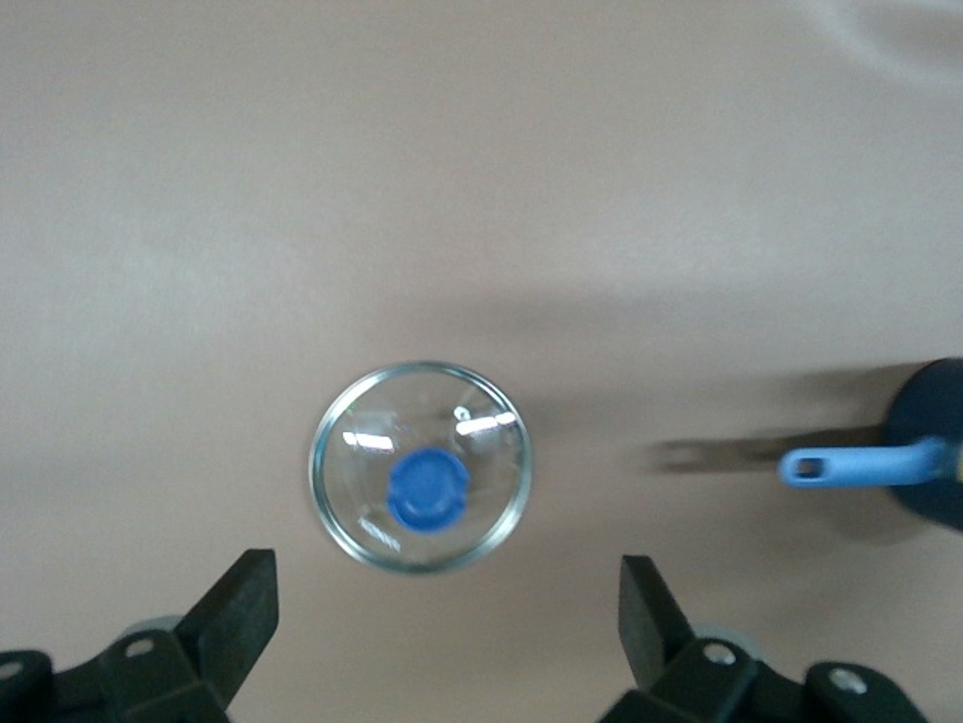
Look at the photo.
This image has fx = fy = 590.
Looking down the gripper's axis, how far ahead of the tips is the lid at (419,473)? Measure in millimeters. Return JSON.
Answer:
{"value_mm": 244}
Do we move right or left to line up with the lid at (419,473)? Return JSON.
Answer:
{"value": "left"}
